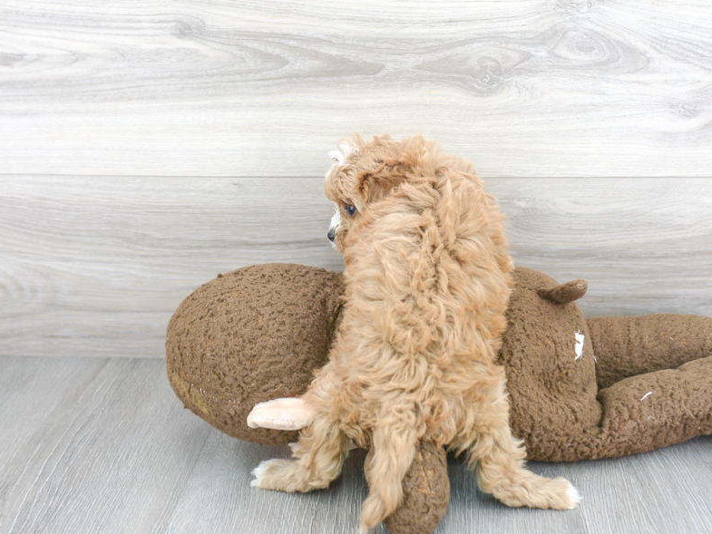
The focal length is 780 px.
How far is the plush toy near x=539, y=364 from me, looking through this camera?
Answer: It's roughly 681mm from the lens.
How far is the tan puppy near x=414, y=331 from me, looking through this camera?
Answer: It's roughly 580mm from the lens.
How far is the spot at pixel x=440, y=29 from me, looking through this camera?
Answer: It's roughly 761mm from the lens.
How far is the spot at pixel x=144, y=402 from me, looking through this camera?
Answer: It's roughly 797mm from the lens.
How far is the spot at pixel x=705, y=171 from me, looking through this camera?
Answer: It's roughly 797mm from the lens.
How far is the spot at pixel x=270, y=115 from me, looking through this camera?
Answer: It's roughly 784mm from the lens.
